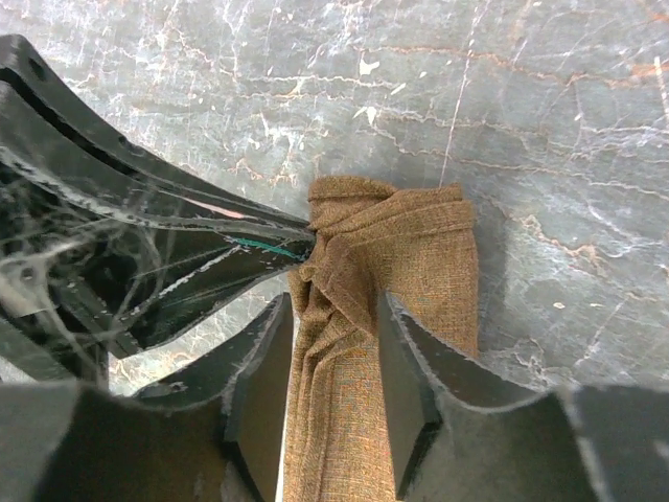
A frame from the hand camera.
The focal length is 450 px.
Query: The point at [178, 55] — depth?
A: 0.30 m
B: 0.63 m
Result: A
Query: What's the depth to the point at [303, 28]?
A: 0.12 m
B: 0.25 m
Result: B
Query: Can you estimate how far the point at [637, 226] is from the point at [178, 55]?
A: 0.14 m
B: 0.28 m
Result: B
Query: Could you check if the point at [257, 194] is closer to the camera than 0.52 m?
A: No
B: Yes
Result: B
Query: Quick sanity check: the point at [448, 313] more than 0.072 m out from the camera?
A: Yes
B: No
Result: A
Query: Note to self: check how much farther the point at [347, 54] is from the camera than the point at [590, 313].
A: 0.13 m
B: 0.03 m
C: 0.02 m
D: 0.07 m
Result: D
